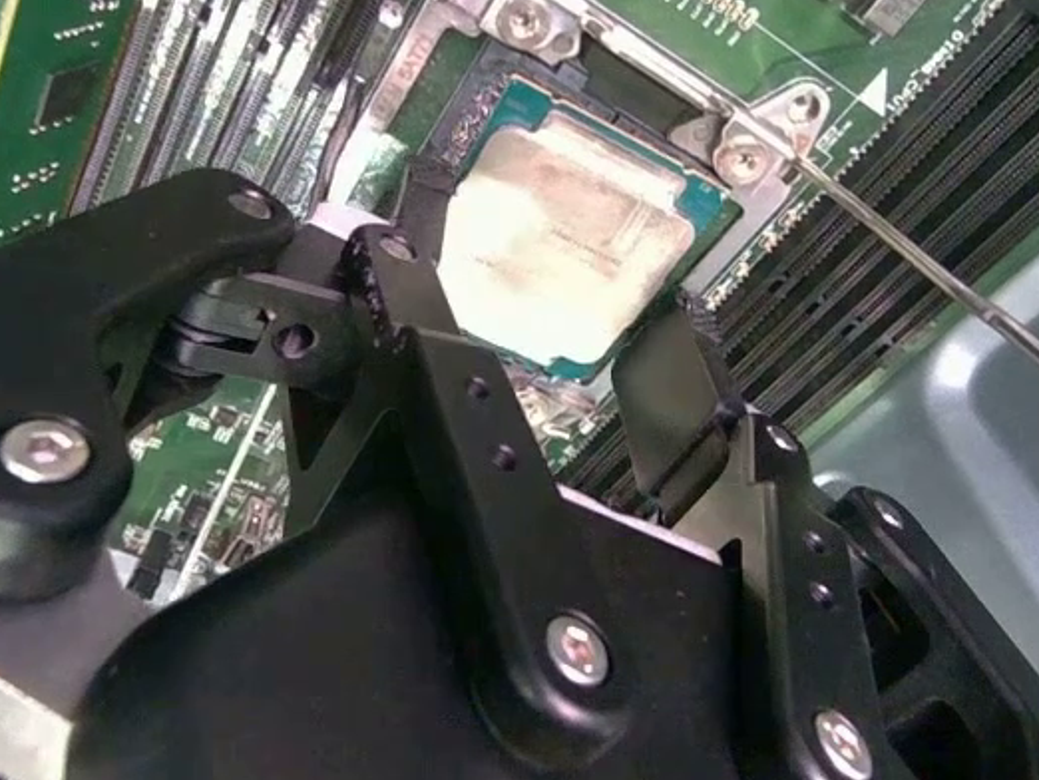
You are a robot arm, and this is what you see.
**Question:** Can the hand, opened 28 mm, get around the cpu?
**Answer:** no

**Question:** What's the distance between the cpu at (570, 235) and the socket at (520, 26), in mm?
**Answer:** about 39 mm

